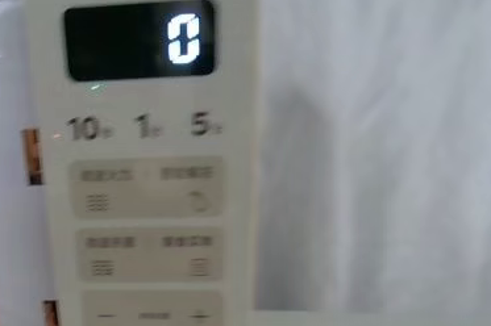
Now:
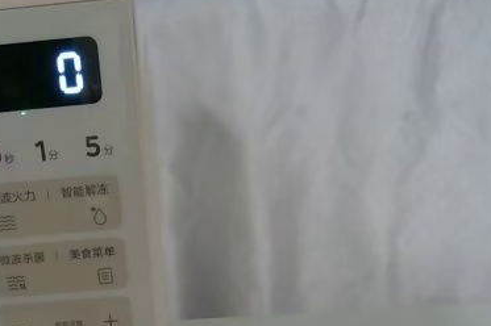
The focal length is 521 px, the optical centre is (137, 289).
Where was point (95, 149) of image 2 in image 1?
[202, 127]
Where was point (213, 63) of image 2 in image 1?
[310, 37]
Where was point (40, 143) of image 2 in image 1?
[142, 118]
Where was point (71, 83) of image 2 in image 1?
[182, 52]
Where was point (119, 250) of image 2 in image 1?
[217, 240]
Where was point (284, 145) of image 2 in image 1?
[380, 130]
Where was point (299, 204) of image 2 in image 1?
[389, 195]
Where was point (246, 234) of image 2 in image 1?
[327, 224]
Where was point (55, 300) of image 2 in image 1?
[142, 289]
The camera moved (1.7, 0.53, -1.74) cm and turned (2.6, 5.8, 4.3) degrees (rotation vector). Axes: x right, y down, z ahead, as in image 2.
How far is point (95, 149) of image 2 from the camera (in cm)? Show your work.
Match in image 1: (202, 127)
Lens distortion: small
Corrected for the turn = (202, 127) rotated by (-2.6, -5.8, -4.3) degrees = (137, 151)
Parallax in x = 137 − 95 = 42 px
Pixels from centre = 137 − 137 = 0 px
Depth = (focal length × move right − pixels from centre × move ahead) ÷ parallax = (521 × 1.7 − 0 × (-1.74)) ÷ 42 = (885.7 − 0) ÷ 42 = 885.7 ÷ 42 = 21.1 cm
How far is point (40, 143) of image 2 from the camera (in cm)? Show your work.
Match in image 1: (142, 118)
Lens distortion: small
Corrected for the turn = (142, 118) rotated by (-2.6, -5.8, -4.3) degrees = (78, 145)
Parallax in x = 78 − 40 = 38 px
Pixels from centre = 78 − 137 = -59 px
Depth = (focal length × move right − pixels from centre × move ahead) ÷ parallax = (521 × 1.7 − (-59) × (-1.74)) ÷ 38 = (885.7 − 102.66) ÷ 38 = 783.04 ÷ 38 = 20.6 cm
